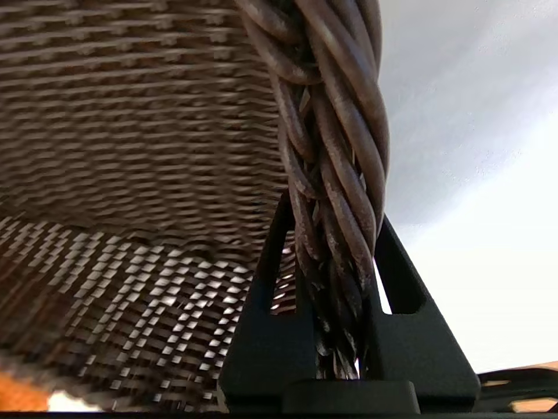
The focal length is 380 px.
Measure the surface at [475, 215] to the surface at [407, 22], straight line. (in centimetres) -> About 13 cm
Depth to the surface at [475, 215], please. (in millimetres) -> About 243 mm
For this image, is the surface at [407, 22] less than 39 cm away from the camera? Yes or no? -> Yes
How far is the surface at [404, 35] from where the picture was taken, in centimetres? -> About 19 cm
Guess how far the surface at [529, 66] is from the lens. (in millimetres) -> About 186 mm
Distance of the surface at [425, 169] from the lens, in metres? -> About 0.23 m
